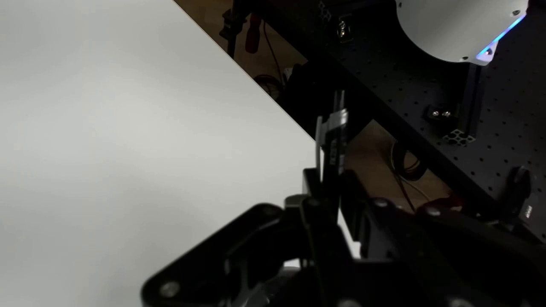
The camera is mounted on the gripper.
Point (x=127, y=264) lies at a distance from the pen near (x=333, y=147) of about 30cm.
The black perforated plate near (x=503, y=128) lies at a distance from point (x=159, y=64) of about 52cm.
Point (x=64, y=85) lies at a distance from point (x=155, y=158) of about 16cm.
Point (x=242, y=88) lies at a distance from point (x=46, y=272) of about 32cm.
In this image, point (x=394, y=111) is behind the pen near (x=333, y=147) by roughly 29cm.
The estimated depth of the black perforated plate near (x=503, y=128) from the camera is 48cm.
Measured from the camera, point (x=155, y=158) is 40cm away.
